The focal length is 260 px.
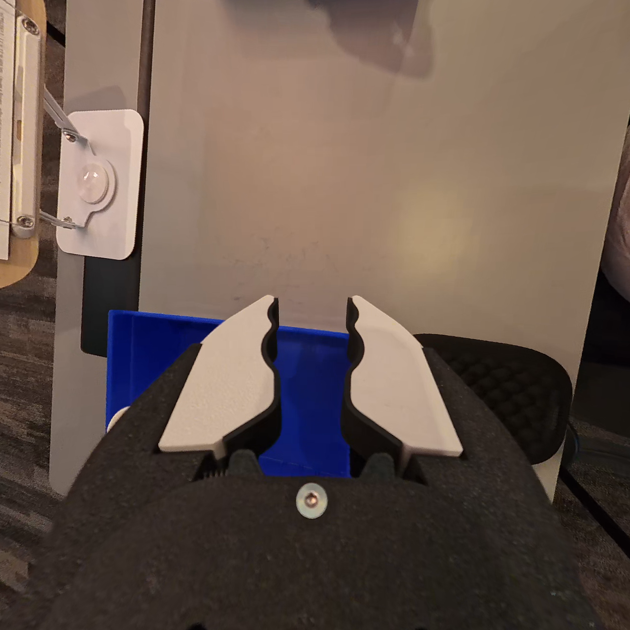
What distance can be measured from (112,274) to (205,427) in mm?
481

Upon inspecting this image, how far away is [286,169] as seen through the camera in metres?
0.347

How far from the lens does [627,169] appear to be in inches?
12.28

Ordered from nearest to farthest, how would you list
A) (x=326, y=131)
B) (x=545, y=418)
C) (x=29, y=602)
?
(x=29, y=602), (x=545, y=418), (x=326, y=131)

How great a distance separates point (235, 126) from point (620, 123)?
42.6 cm

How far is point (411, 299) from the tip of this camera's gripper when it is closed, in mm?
207

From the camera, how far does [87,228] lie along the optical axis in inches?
17.02

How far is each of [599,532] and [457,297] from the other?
123.3 cm

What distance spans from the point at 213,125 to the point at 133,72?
171 mm

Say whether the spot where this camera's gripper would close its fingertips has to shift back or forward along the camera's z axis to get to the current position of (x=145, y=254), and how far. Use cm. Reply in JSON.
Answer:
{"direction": "forward", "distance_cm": 26.6}

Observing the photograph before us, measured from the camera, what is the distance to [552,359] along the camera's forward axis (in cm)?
27.4

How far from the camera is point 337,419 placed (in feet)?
1.126

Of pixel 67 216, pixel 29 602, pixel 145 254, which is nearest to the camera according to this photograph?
pixel 29 602

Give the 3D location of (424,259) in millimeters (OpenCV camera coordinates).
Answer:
(128, -65, 309)

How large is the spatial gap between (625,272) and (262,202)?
1.549ft

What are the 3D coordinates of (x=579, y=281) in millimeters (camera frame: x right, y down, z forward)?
(273, -34, 273)

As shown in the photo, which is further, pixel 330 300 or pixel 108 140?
pixel 108 140

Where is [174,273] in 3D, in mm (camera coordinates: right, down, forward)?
(-211, -63, 398)

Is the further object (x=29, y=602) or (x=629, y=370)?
(x=629, y=370)

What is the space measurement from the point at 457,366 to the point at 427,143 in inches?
10.01

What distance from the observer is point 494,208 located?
0.289m

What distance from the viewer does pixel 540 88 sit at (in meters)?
0.273

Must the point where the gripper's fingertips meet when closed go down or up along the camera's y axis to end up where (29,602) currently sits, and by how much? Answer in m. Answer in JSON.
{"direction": "down", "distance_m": 0.052}

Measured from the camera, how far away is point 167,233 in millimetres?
398

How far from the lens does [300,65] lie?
33.5 centimetres

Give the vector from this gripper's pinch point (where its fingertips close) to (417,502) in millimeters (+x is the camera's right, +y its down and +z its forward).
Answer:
(20, 43, -95)
